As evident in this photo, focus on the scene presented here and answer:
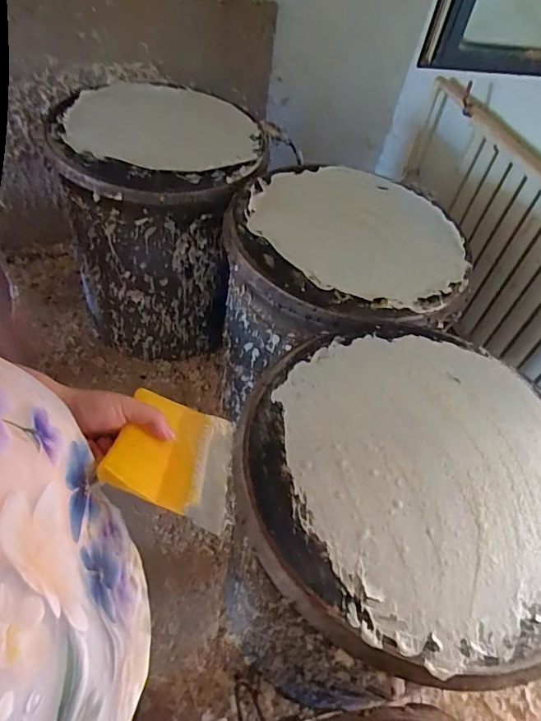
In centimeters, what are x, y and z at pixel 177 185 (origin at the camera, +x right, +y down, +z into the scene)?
(-22.3, -41.8, 118.2)

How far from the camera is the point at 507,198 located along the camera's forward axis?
1525 millimetres

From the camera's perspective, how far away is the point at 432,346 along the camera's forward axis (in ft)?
3.068

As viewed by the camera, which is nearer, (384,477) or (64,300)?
(384,477)

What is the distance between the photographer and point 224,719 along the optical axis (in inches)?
43.42

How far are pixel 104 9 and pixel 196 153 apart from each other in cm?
52.1

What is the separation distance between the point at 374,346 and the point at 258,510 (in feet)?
1.250

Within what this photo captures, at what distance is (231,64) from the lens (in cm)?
154.4

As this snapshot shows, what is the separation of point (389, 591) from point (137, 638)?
0.351m

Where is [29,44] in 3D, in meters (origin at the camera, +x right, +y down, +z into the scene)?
(-0.692, -0.907, 1.417)

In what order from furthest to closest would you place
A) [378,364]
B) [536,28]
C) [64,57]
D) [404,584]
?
1. [64,57]
2. [536,28]
3. [378,364]
4. [404,584]

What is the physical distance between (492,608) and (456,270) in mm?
708

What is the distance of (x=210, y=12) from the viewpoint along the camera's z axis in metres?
1.439

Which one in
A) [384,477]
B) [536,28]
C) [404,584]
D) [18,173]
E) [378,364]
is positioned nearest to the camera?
[404,584]

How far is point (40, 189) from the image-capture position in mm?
1749

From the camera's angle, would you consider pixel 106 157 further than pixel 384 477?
Yes

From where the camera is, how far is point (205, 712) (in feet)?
3.640

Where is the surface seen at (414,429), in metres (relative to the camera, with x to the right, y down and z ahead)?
(0.234, 0.111, 0.800)

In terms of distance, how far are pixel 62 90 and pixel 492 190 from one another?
1363mm

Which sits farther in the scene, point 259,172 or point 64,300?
point 64,300

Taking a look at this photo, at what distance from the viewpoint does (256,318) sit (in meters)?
1.158

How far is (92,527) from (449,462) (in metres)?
0.561

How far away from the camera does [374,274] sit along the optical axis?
1043mm
